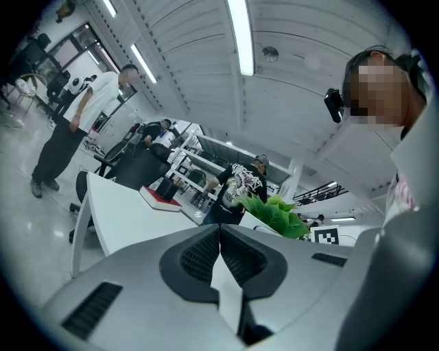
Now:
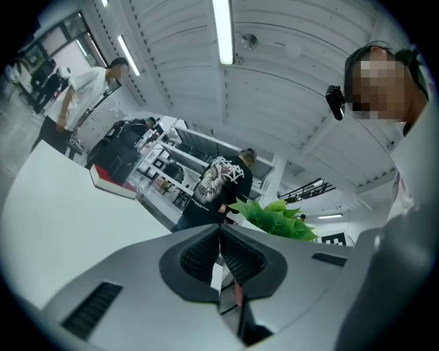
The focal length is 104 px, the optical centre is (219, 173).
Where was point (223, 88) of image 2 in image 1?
[241, 96]
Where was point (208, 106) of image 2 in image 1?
[226, 112]
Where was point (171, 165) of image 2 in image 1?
[195, 172]
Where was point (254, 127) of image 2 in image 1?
[271, 132]
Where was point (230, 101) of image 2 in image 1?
[248, 107]
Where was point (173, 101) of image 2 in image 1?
[189, 107]
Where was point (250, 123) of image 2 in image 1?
[267, 128]
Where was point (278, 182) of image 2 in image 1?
[295, 187]
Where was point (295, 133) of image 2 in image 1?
[311, 139]
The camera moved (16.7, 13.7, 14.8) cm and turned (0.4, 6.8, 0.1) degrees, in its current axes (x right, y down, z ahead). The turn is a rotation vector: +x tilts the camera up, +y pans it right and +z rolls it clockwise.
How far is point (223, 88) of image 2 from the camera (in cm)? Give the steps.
Match in image 1: (241, 96)
Lens distortion: too large to triangulate
Depth by eye ≈ 191.6 cm
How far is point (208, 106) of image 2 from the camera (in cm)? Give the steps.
Match in image 1: (226, 112)
Lens distortion: too large to triangulate
Depth by eye ≈ 259.8 cm
